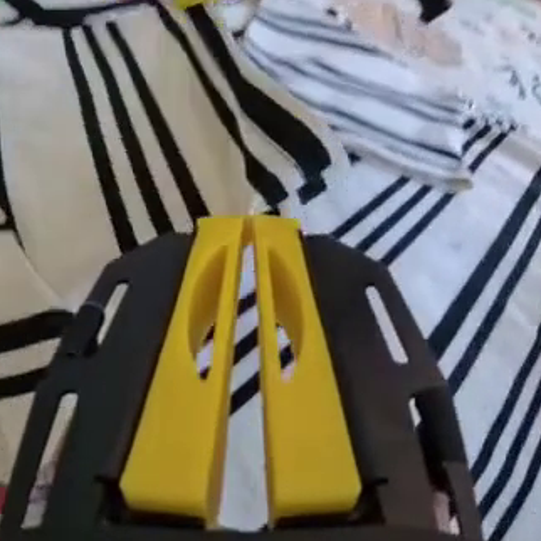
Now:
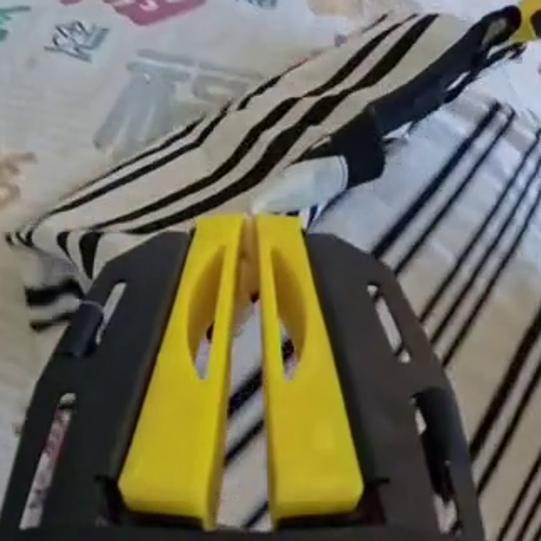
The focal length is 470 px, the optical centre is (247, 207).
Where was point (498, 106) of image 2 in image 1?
out of view
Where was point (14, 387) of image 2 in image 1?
out of view
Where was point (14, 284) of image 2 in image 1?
out of view
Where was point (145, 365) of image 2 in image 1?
on the gripper
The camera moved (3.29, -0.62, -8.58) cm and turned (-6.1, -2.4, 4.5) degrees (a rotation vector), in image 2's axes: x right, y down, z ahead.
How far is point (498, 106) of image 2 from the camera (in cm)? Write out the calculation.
Match in image 1: out of view, so can't triangulate
Depth by eye ≈ 45.4 cm
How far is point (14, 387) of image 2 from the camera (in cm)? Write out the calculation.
Match in image 1: out of view, so can't triangulate
Depth by eye ≈ 24.5 cm
